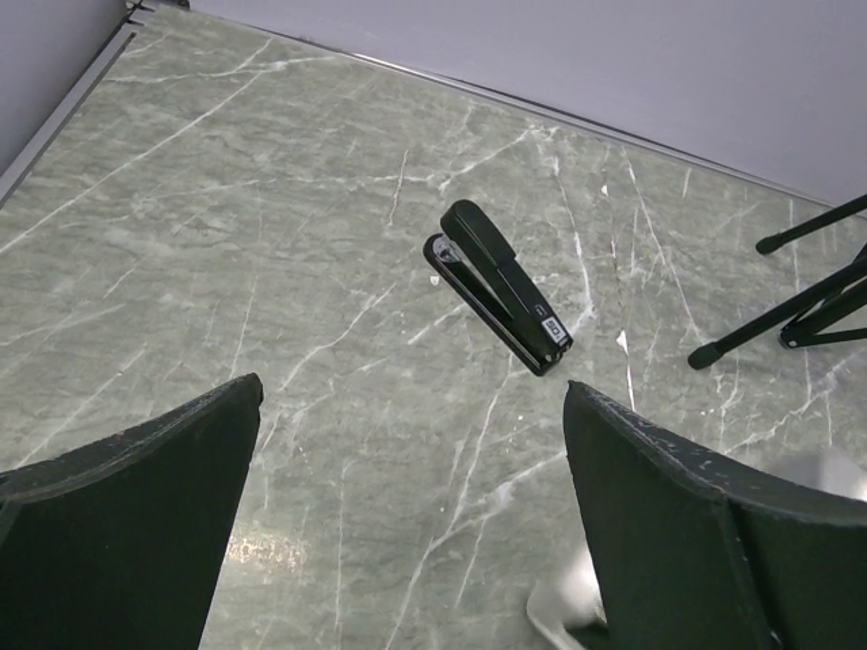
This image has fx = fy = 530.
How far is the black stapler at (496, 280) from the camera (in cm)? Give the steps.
True size ≈ 14.5 cm
Opposite edges: (440, 220), (564, 352)
Size in the image = √((564 - 440)² + (352 - 220)²) = 181 px
Distance from the camera = focal length × true size / size in the image = 530 × 14.5 / 181 = 42.5 cm
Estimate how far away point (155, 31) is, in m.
0.522
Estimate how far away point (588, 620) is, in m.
0.285
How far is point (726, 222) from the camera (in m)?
0.611
